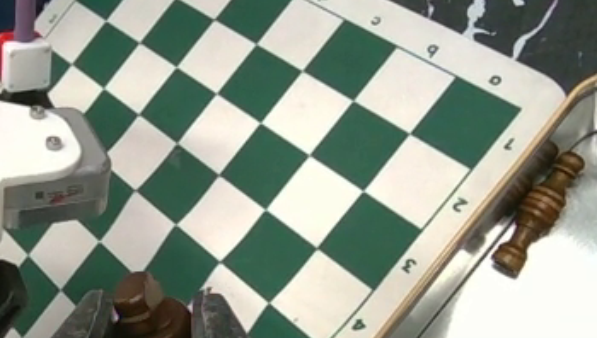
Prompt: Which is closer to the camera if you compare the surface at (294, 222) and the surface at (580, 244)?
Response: the surface at (580, 244)

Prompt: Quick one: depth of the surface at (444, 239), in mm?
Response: 357 mm

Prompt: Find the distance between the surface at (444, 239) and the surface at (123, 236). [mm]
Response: 179 mm

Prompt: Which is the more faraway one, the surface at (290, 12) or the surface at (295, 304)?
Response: the surface at (290, 12)

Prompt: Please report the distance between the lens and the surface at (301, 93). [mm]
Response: 415 mm

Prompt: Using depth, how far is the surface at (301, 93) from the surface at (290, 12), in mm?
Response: 54 mm

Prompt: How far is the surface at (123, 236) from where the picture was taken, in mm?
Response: 418 mm

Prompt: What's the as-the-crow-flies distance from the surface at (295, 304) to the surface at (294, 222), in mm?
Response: 43 mm

